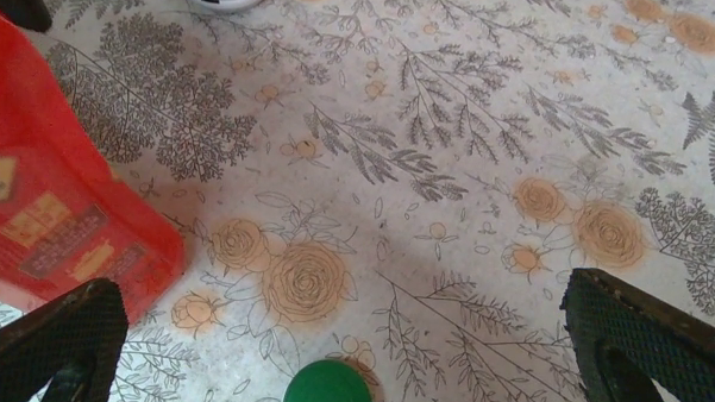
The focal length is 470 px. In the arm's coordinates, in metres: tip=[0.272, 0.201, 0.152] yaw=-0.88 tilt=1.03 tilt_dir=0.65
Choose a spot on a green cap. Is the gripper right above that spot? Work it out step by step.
Green cap: pixel (327, 395)
Going straight down, the gripper lands at: (324, 369)
Gap right in the picture ≈ 0.002 m
Gap up in the picture ≈ -0.010 m
Picture right, in the arm's axes = (cos(yaw), sin(yaw)) = (cos(-0.88), sin(-0.88)) = (0.637, -0.771)
Picture up, in the arm's axes = (-sin(yaw), cos(yaw)) = (0.771, 0.637)
Move = gap right · picture right + gap up · picture up = 0.002 · (0.637, -0.771) + (-0.010) · (0.771, 0.637) = (-0.006, -0.008) m
Goal = tip + move = (0.272, 0.201) + (-0.006, -0.008) = (0.266, 0.193) m
Distance to move = √((-0.006)² + (-0.008)²) = 0.010 m
Lined up (within 0.02 m)? 0.010 < 0.02, so yes
